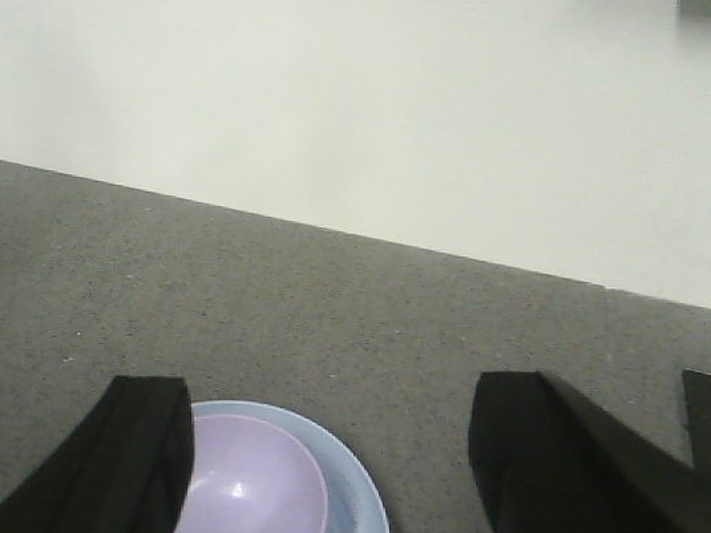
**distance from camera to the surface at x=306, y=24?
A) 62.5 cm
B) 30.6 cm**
A

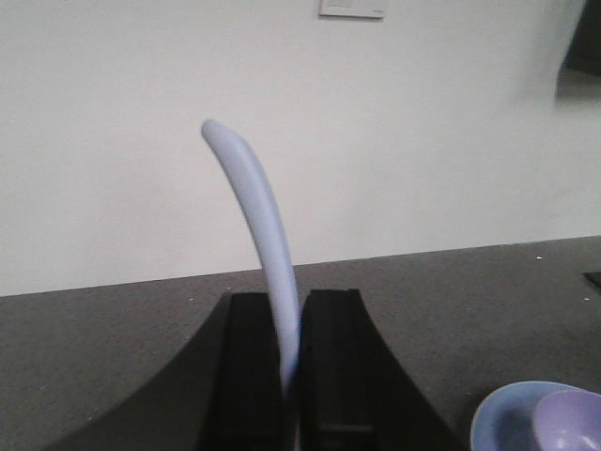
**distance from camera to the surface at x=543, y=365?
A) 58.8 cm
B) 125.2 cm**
A

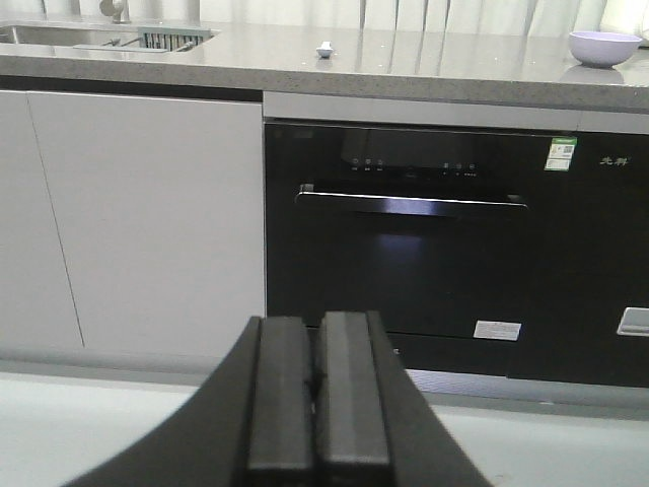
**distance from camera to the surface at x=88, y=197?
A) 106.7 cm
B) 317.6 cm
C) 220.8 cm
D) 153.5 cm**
A

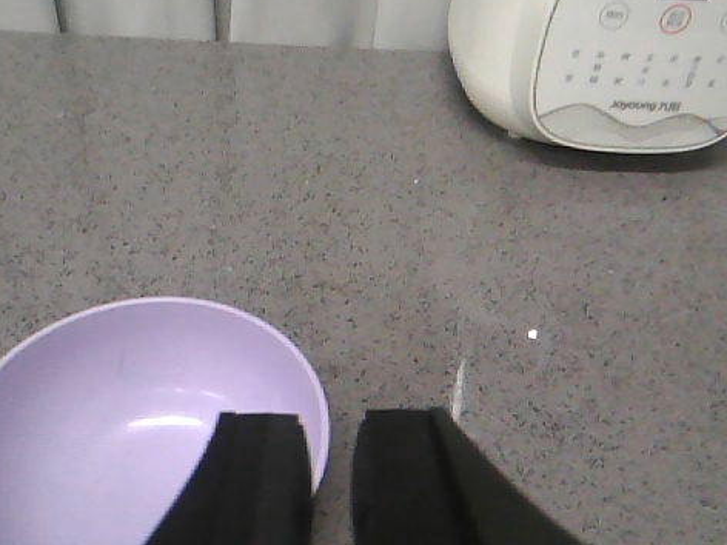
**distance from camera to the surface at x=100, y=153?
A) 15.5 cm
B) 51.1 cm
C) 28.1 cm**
B

